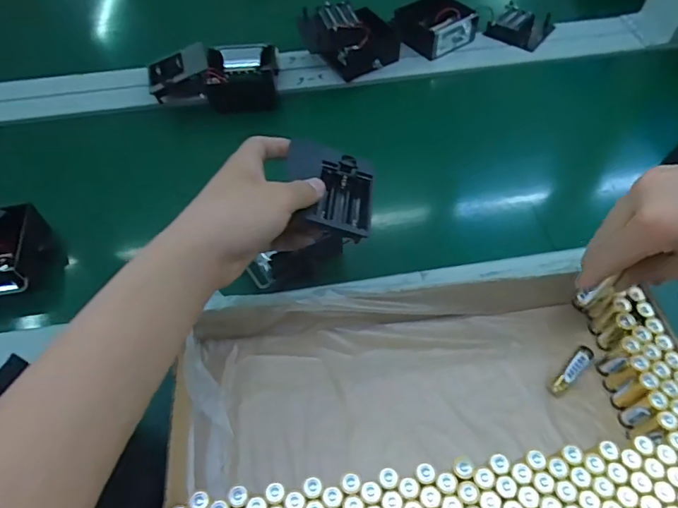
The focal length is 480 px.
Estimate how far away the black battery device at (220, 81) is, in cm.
62.3
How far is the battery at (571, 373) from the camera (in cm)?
39.1
